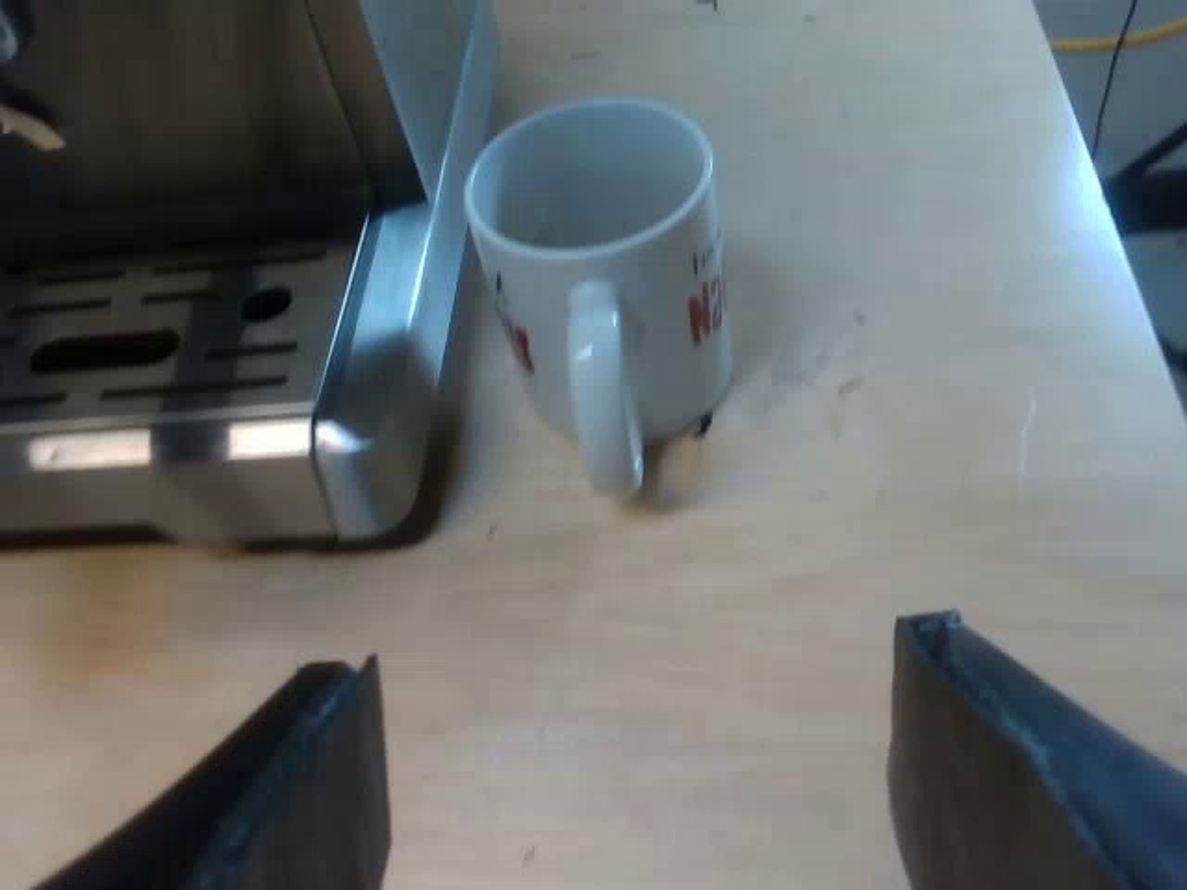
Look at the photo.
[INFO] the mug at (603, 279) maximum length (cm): 12.1
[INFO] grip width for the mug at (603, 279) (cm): 7.6
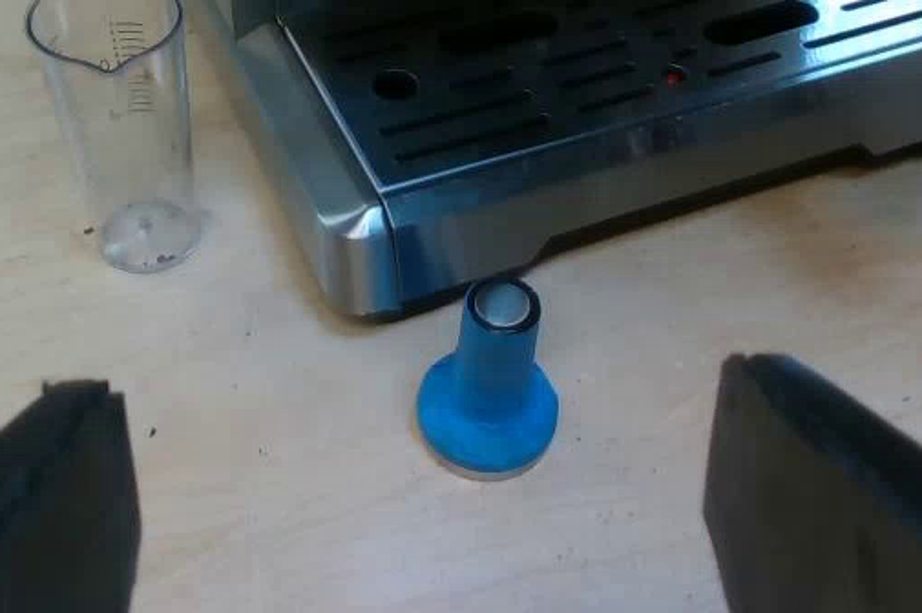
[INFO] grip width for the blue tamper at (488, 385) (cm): 4.5
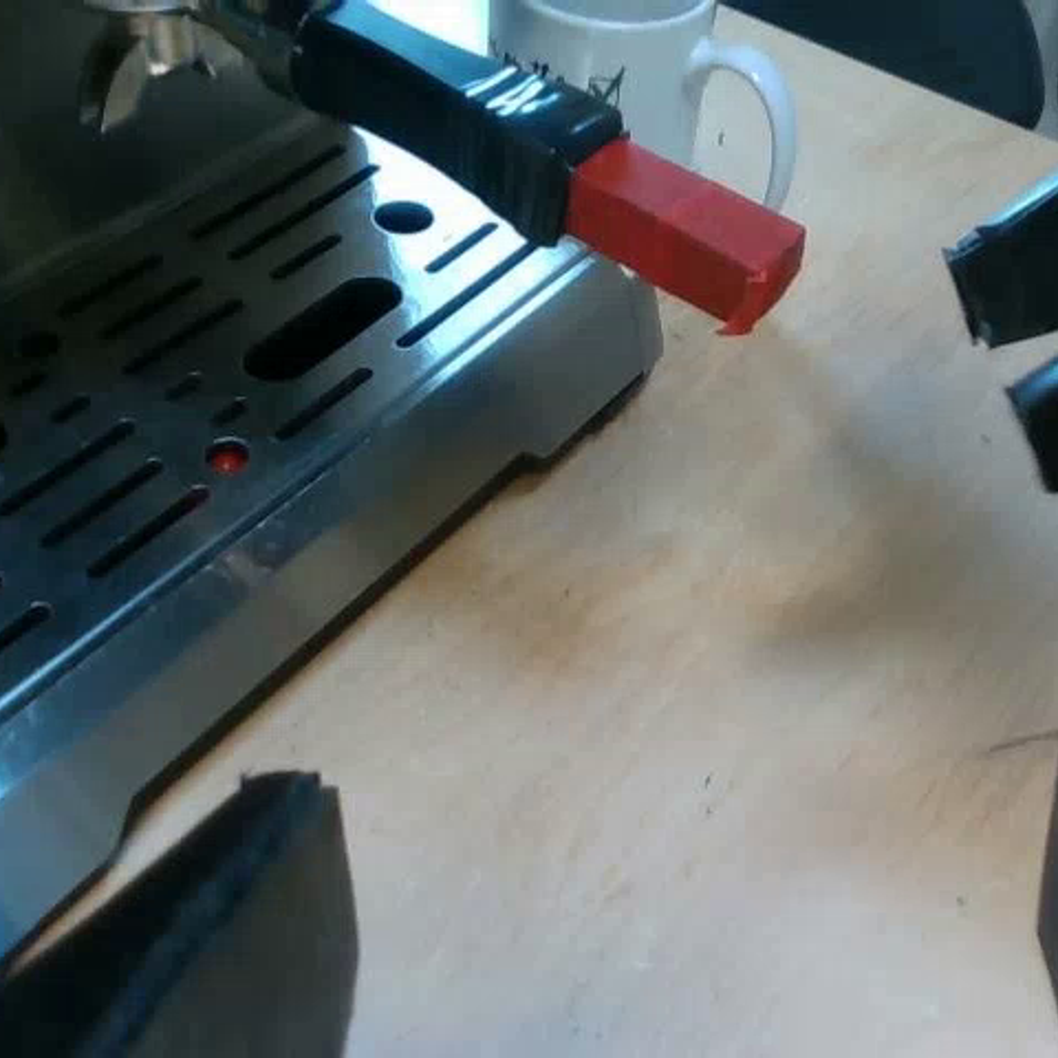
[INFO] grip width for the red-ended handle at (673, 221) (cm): 2.4
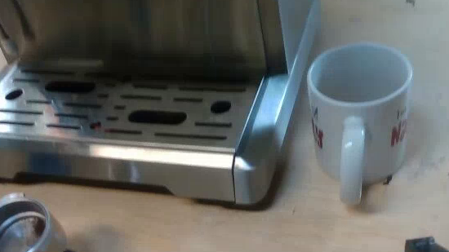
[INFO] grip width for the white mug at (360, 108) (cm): 7.7
